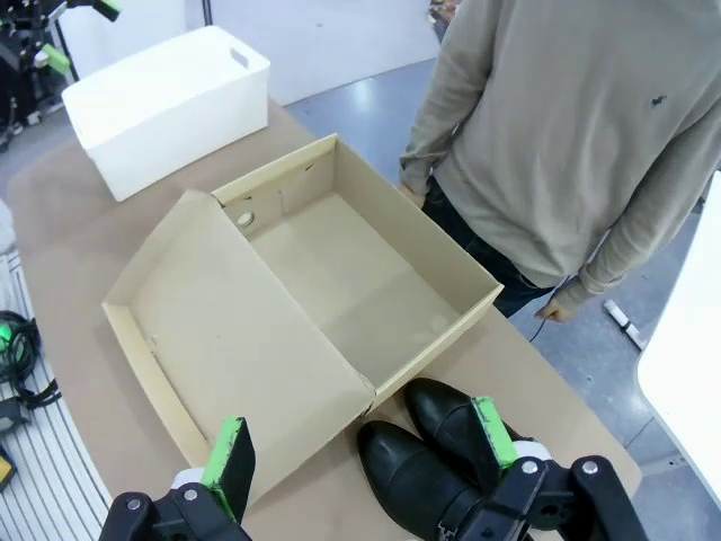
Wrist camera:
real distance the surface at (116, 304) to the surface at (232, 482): 51.3cm
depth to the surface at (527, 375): 55.0cm
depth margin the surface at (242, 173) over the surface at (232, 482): 58.4cm
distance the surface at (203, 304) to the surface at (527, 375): 45.4cm
